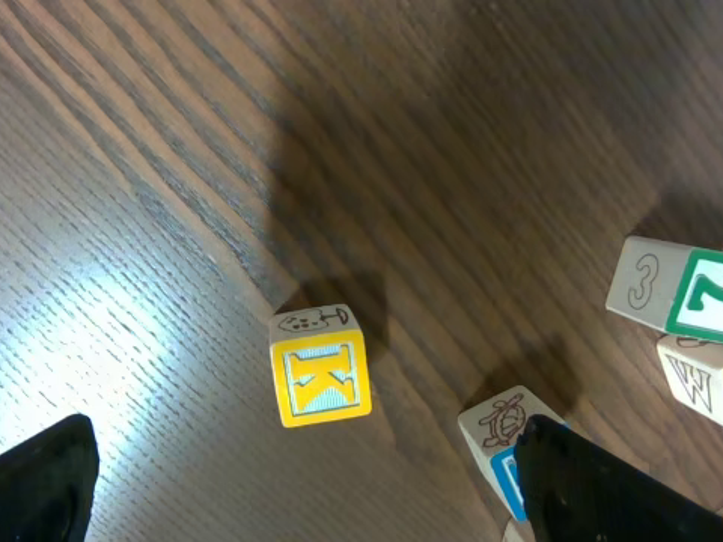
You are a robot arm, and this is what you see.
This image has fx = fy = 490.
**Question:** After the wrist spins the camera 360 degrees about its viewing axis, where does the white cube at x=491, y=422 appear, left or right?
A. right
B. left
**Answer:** A.

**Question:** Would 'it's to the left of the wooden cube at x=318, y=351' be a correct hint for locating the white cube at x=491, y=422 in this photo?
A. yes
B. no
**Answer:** B.

